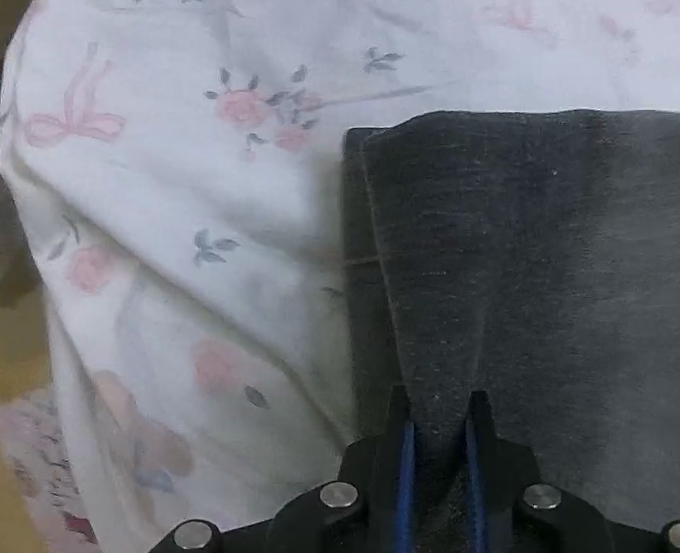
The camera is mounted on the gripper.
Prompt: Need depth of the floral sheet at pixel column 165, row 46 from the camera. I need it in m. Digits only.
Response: 0.195

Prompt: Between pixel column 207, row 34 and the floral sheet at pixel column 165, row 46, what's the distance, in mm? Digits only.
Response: 21

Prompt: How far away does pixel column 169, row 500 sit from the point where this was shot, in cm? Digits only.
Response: 15.2

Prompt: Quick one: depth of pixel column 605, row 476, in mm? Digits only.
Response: 126

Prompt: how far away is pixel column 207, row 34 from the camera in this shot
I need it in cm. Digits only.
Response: 20.0

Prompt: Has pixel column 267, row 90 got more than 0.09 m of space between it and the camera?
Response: yes

